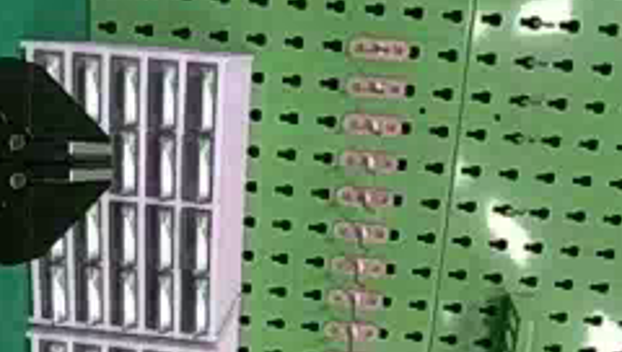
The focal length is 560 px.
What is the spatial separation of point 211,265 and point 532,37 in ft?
1.59

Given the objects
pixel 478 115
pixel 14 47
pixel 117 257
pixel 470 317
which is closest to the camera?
pixel 14 47

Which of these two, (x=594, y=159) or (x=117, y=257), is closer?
(x=117, y=257)

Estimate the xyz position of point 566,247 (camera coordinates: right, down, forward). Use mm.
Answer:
(349, 97, 753)

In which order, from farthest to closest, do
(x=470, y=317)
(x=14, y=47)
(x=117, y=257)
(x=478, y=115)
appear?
(x=470, y=317) → (x=478, y=115) → (x=117, y=257) → (x=14, y=47)

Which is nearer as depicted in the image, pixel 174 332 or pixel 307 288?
pixel 174 332

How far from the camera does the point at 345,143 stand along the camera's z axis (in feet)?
2.45

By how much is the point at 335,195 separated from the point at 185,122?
9.78 inches

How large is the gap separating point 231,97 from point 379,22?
0.709 ft

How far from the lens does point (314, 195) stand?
2.546 ft

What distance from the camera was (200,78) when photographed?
60.9cm

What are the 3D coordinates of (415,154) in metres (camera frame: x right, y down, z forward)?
(0.140, -0.030, 0.742)

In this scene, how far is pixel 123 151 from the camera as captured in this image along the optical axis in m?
0.62

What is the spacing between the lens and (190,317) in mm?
661

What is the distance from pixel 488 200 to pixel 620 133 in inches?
7.53

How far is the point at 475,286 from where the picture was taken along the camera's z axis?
0.78 metres

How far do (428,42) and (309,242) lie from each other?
1.027 ft

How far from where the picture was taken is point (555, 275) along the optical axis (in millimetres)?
764

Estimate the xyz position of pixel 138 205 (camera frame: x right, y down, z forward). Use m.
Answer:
(-0.190, 0.033, 0.628)

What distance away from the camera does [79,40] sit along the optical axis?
2.367 feet

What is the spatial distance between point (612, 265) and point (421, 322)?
0.28 meters

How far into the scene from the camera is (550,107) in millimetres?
735

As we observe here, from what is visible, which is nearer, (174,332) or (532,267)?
(174,332)
